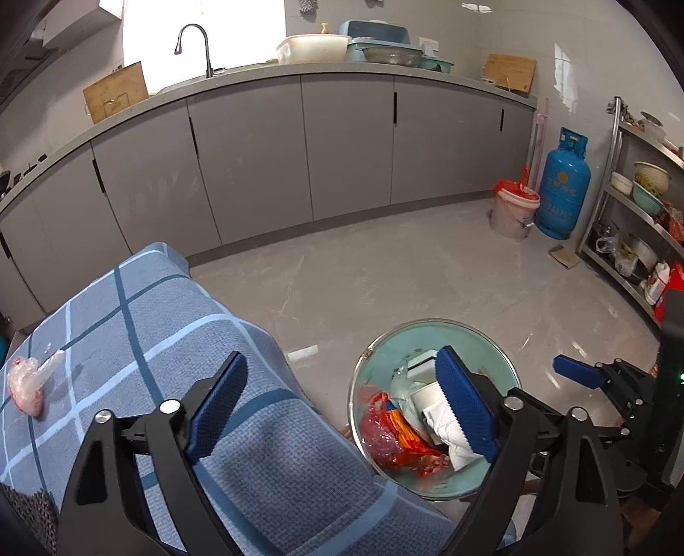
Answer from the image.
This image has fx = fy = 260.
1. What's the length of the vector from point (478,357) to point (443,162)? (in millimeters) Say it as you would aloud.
one thousand two hundred fourteen millimetres
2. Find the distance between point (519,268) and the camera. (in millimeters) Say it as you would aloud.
one thousand nine millimetres
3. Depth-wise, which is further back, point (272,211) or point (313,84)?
point (272,211)
